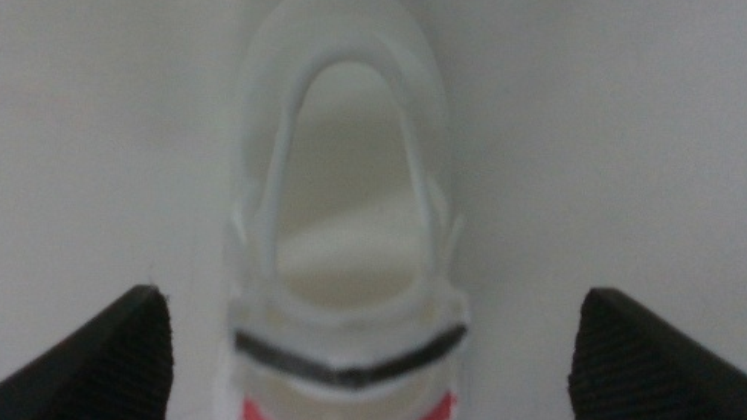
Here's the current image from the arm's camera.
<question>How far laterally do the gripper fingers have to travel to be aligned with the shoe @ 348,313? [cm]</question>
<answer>0.3 to the left</answer>
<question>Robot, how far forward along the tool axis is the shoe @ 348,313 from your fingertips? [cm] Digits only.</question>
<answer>1.1</answer>
